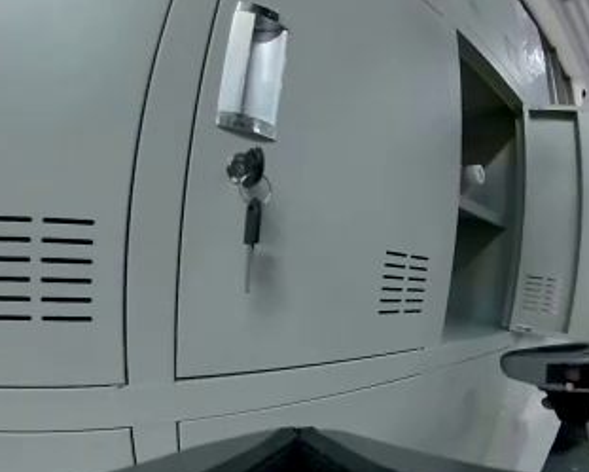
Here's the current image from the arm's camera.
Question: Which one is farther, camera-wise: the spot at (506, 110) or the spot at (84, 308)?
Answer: spot at (506, 110)

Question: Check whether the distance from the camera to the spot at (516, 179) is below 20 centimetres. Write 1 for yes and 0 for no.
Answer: 0

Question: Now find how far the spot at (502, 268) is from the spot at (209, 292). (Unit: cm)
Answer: 56.2

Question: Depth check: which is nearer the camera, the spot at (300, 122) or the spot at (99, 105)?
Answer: spot at (99, 105)

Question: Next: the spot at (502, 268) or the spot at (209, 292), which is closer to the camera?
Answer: spot at (209, 292)

